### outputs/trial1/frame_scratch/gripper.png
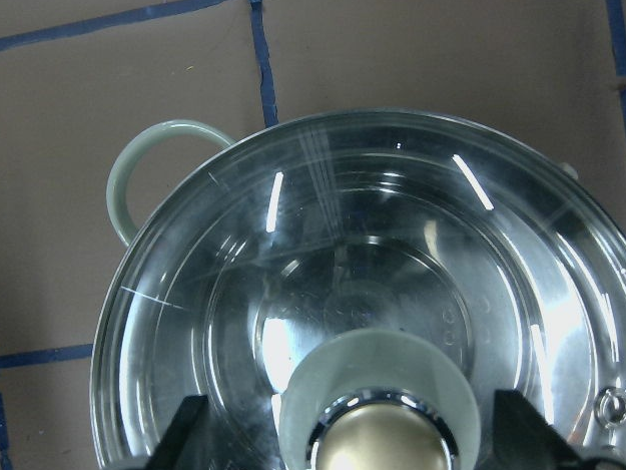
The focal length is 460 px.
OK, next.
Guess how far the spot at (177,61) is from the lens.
33.5 cm

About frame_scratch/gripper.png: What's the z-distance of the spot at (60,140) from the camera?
34.5 cm

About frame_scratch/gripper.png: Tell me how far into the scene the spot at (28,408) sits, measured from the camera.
35.1 cm

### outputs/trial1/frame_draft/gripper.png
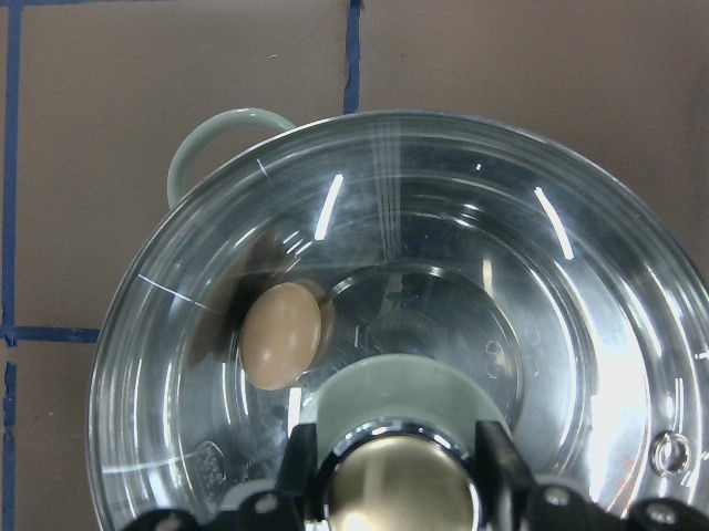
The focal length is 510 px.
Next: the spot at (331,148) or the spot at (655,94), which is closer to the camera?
The spot at (331,148)

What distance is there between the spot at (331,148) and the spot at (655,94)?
23.4 cm

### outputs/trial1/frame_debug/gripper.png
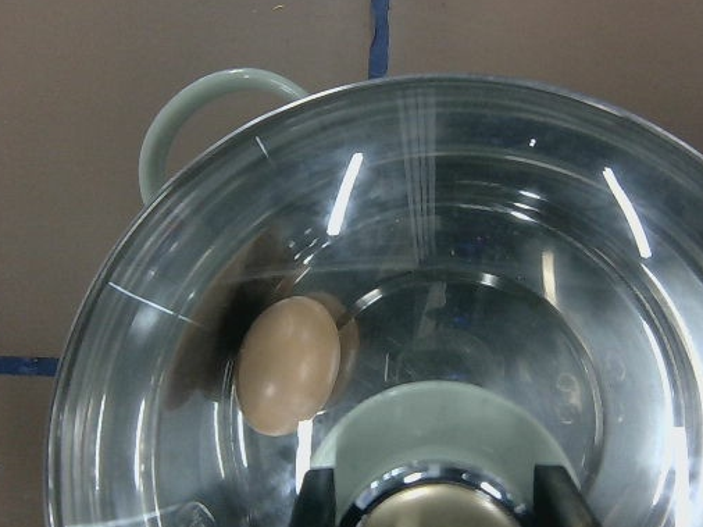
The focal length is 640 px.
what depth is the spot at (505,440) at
15.3 cm

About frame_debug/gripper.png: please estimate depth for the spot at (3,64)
36.7 cm

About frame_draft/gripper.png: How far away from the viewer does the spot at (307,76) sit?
34.1 cm

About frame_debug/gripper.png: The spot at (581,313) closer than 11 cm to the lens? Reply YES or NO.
NO

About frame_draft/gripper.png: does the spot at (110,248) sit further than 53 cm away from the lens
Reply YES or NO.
NO

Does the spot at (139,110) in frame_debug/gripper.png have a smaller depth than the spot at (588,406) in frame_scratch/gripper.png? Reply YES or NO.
NO

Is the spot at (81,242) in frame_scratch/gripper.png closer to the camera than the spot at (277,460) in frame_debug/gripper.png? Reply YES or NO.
NO

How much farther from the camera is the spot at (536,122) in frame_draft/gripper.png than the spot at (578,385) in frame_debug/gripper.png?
5.5 cm

